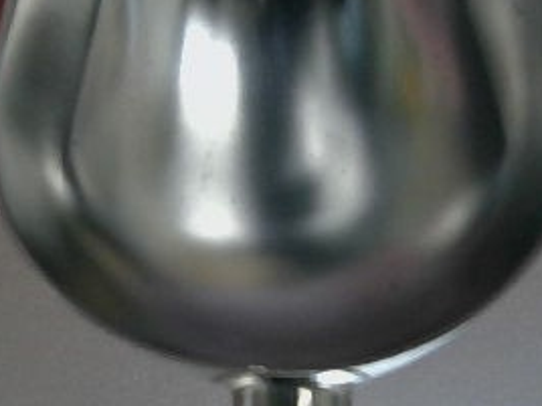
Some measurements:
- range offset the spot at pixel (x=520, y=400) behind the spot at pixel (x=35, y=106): 22 centimeters
